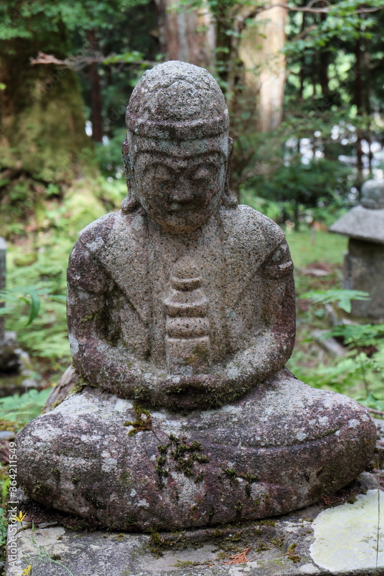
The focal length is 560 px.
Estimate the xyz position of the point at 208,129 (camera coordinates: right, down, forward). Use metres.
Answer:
(0.07, -0.71, 2.51)

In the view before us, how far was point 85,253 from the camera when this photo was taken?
9.47 feet

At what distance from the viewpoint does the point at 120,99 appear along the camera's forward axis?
13.3 m

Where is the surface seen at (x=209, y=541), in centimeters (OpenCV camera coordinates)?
(8, 114, 252)

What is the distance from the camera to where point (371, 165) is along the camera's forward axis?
13.2 metres

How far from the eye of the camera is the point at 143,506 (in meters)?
2.52

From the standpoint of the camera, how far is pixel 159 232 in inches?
113

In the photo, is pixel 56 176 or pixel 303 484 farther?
pixel 56 176

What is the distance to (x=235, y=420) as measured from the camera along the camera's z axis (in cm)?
276

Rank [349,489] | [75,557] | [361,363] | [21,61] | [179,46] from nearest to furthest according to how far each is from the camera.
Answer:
[75,557] < [349,489] < [361,363] < [179,46] < [21,61]

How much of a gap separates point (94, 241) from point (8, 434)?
190 cm

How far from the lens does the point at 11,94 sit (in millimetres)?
8797

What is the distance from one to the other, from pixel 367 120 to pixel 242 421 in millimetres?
6317

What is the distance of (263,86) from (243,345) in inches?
256

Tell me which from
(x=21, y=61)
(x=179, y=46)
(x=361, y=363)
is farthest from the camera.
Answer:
(x=21, y=61)

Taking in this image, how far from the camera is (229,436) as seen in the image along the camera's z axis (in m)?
2.68

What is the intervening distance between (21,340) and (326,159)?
1019 centimetres

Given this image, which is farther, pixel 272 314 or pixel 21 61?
pixel 21 61

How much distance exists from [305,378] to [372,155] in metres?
10.9

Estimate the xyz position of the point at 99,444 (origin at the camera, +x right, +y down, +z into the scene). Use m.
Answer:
(-0.43, 0.72, 2.59)

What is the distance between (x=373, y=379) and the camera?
223 inches

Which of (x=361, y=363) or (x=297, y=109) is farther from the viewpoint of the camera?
(x=297, y=109)

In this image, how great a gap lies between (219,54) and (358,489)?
215 inches
